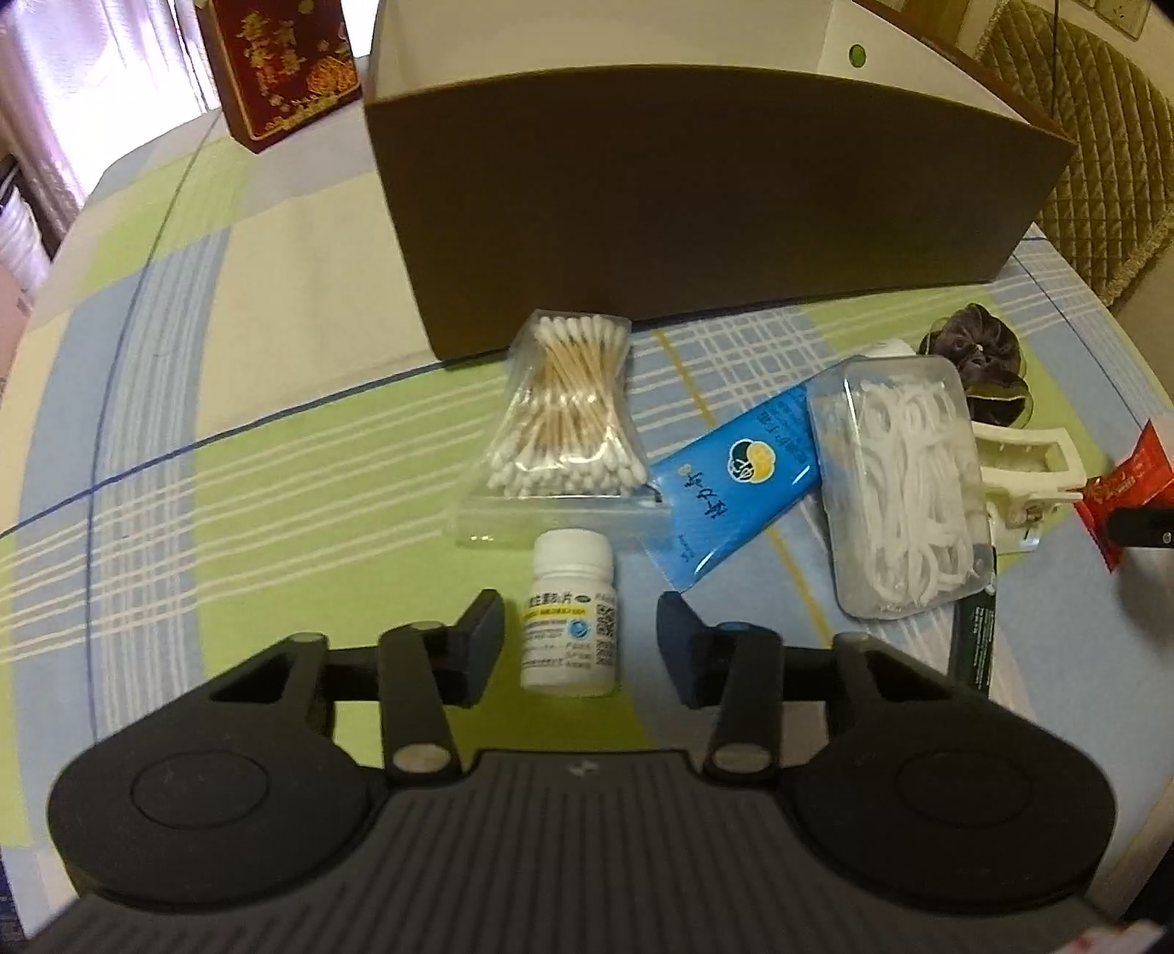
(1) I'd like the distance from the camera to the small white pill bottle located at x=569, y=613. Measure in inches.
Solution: 5.8 in.
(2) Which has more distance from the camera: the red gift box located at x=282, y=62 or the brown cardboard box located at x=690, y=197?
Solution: I think the red gift box.
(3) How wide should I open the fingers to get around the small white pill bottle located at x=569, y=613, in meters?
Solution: Somewhere near 0.027 m.
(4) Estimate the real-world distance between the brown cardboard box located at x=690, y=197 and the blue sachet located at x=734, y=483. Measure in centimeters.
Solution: My estimate is 10.3 cm.
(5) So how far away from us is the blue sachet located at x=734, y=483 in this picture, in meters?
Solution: It's 0.189 m away.
